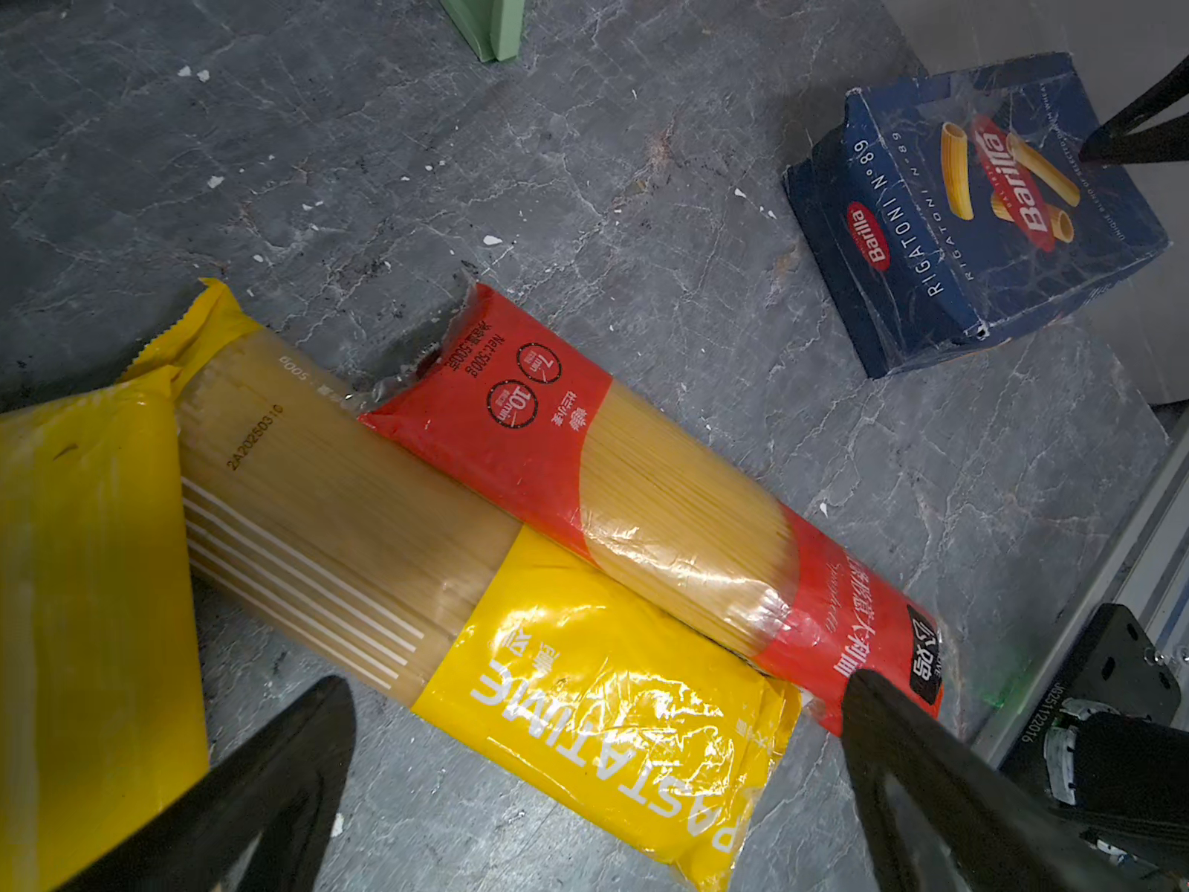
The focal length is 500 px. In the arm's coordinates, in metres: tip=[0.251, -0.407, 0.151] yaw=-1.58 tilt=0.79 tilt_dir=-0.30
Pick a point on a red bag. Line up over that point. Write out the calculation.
Red bag: at (658, 495)
Going straight down, the gripper lands at: (517, 643)
Offset right in the image ≈ 0.059 m
Offset up in the image ≈ 0.055 m
Image right, in the arm's axes = (cos(yaw), sin(yaw)) = (cos(-1.58), sin(-1.58)) = (-0.009, -1.000)
Image up, in the arm's axes = (-sin(yaw), cos(yaw)) = (1.000, -0.009)
Move = offset right · image right + offset up · image up = 0.059 · (-0.009, -1.000) + 0.055 · (1.000, -0.009) = (0.054, -0.059) m
Target = tip + move = (0.251, -0.407) + (0.054, -0.059) = (0.305, -0.466) m
Length of the move = √(0.054² + (-0.059)²) = 0.080 m
Lined up already (within 0.02 m)? 0.080 ≥ 0.02, so no
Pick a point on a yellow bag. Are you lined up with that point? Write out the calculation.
Yellow bag: at (582, 718)
Going straight down, the gripper lands at: (517, 643)
Offset right in the image ≈ 0.028 m
Offset up in the image ≈ -0.028 m
Image right, in the arm's axes = (cos(yaw), sin(yaw)) = (cos(-1.58), sin(-1.58)) = (-0.009, -1.000)
Image up, in the arm's axes = (-sin(yaw), cos(yaw)) = (1.000, -0.009)
Move = offset right · image right + offset up · image up = 0.028 · (-0.009, -1.000) + (-0.028) · (1.000, -0.009) = (-0.028, -0.028) m
Target = tip + move = (0.251, -0.407) + (-0.028, -0.028) = (0.223, -0.435) m
Length of the move = √((-0.028)² + (-0.028)²) = 0.040 m
Lined up (within 0.02 m)? 0.040 ≥ 0.02, so no
